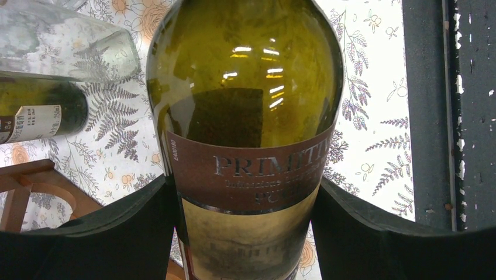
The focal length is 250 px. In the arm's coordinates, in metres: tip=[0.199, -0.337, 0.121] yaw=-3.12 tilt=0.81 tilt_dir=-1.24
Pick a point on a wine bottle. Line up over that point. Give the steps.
Wine bottle: pixel (245, 62)
Going straight down, the gripper lands at: (245, 174)
Gap right in the image: about 0.024 m
Gap up in the image: about 0.049 m
Image right, in the arm's axes = (cos(yaw), sin(yaw)) = (cos(-3.12), sin(-3.12)) = (-1.000, -0.022)
Image up, in the arm's axes = (-sin(yaw), cos(yaw)) = (0.022, -1.000)
Move = gap right * image right + gap up * image up = 0.024 * (-1.000, -0.022) + 0.049 * (0.022, -1.000) = (-0.023, -0.050) m
Goal = tip + move = (0.199, -0.337) + (-0.023, -0.050) = (0.176, -0.387) m
Length of the move = sqrt((-0.023)^2 + (-0.050)^2) = 0.055 m
Lined up before the move (within 0.02 m)? 0.055 >= 0.02, so no
